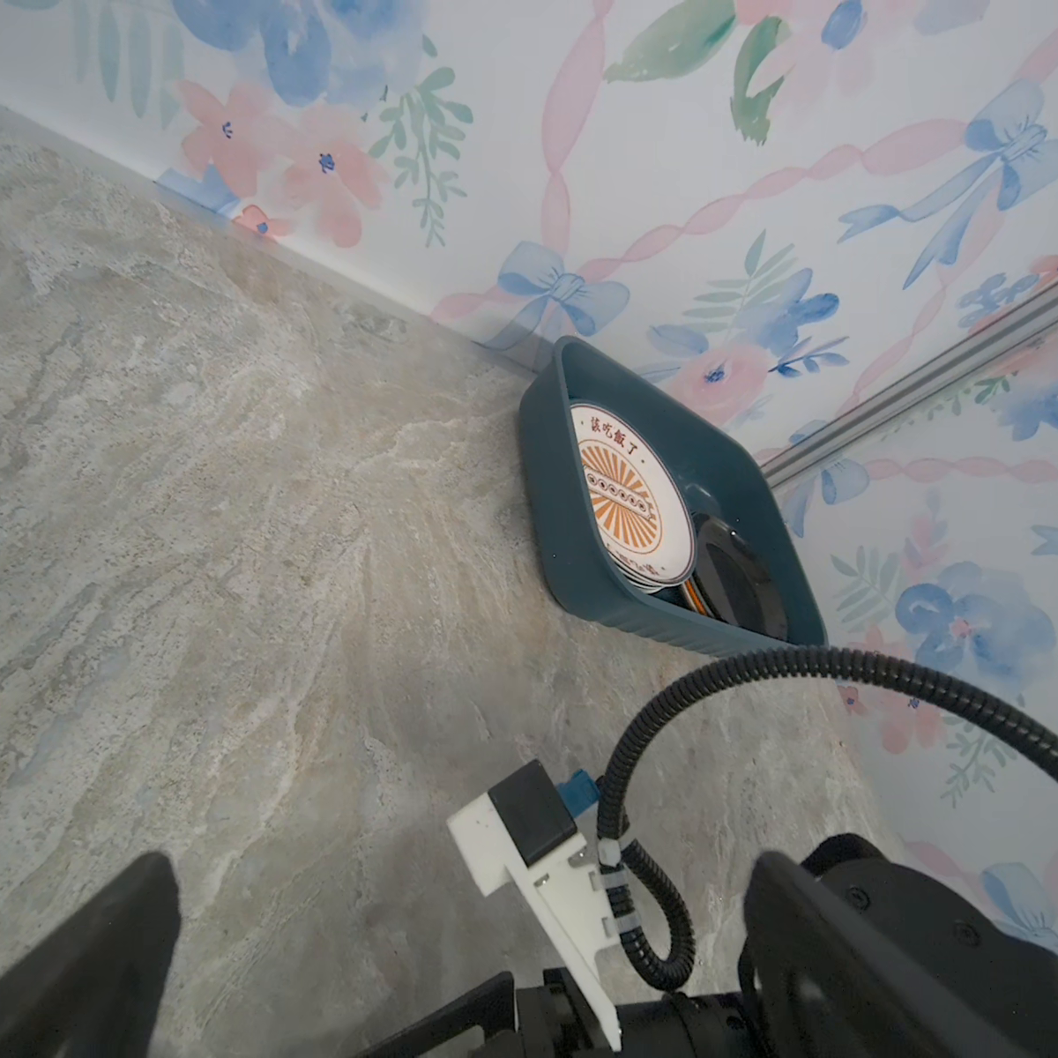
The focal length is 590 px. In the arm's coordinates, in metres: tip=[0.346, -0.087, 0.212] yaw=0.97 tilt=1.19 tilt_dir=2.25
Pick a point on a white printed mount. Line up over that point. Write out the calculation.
White printed mount: pixel (562, 890)
Where the gripper would land: (154, 957)
Offset right in the image ~ 0.108 m
Offset up in the image ~ 0.016 m
Image right, in the arm's axes = (cos(yaw), sin(yaw)) = (cos(0.97), sin(0.97)) = (0.565, 0.825)
Image up, in the arm's axes = (-sin(yaw), cos(yaw)) = (-0.825, 0.565)
Move = offset right * image right + offset up * image up = 0.108 * (0.565, 0.825) + 0.016 * (-0.825, 0.565) = (0.048, 0.098) m
Target = tip + move = (0.346, -0.087) + (0.048, 0.098) = (0.394, 0.011) m
Length of the move = sqrt(0.048**2 + 0.098**2) = 0.109 m
Lined up already (within 0.02 m)? 0.109 >= 0.02, so no
